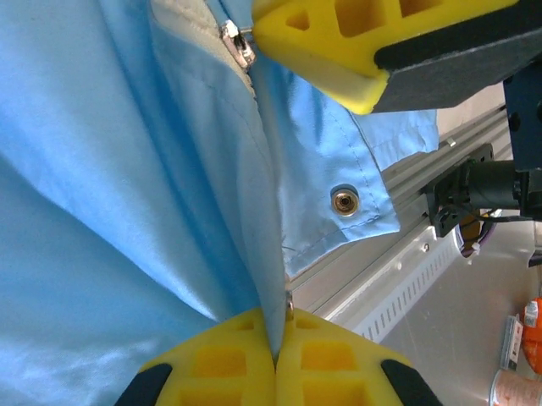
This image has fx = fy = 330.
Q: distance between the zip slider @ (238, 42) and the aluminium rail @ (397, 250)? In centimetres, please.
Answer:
~31.2cm.
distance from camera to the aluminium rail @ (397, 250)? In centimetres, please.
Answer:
~34.6cm.
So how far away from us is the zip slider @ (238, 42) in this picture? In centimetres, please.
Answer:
~8.3cm.
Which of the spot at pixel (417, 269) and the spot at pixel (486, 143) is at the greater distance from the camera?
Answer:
The spot at pixel (486, 143).
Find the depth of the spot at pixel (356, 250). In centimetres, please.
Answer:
~30.4cm.
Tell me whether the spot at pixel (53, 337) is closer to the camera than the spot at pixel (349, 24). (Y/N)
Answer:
N.
